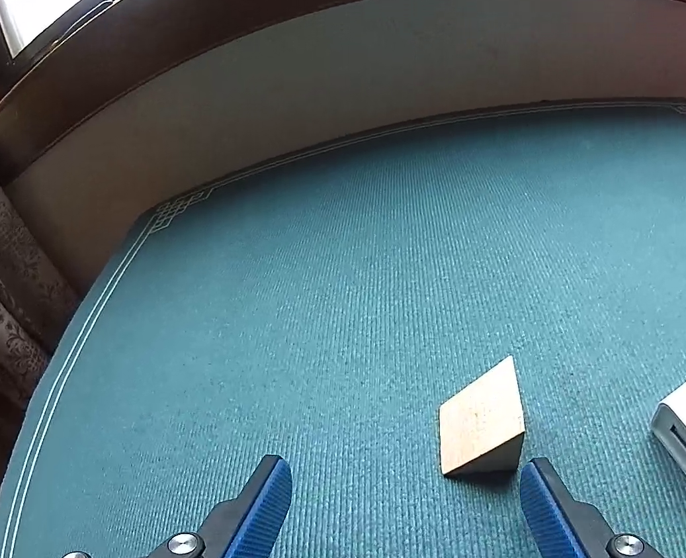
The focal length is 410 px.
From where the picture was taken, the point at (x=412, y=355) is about 174 millimeters away.
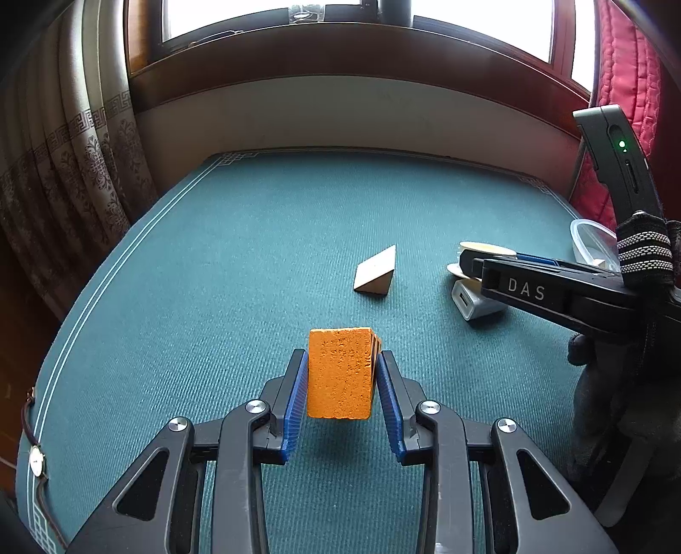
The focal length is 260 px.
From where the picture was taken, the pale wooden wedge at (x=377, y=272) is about 197 millimeters away.
